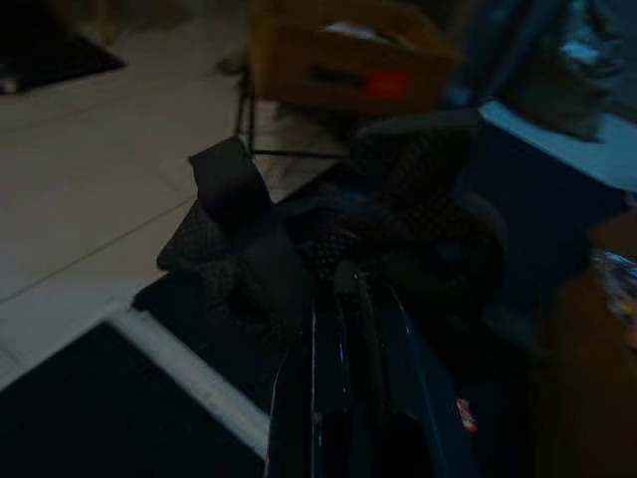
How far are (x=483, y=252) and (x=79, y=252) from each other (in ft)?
3.453

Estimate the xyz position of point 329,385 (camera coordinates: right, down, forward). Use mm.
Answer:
(2, 26, 69)

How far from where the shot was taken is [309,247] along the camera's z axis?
120 millimetres

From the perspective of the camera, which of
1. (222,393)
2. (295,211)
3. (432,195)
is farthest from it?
(222,393)

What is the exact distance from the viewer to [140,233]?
103.3cm

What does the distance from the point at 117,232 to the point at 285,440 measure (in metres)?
1.081

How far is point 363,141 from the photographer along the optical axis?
109 mm

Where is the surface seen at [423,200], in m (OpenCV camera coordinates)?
(0.027, -0.009, 0.107)

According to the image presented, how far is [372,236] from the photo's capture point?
114mm

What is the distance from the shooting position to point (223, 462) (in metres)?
0.701

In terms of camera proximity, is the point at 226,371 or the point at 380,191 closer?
the point at 380,191

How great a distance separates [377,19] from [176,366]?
96.9 cm

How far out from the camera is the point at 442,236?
10.9 cm

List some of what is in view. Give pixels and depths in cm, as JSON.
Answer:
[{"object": "crumpled dark wad", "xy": [338, 225], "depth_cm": 11.5}]

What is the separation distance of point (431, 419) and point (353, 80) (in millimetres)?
895

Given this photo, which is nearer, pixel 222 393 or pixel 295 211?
pixel 295 211

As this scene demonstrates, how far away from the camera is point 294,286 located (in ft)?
0.385

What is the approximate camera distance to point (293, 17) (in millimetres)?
1019
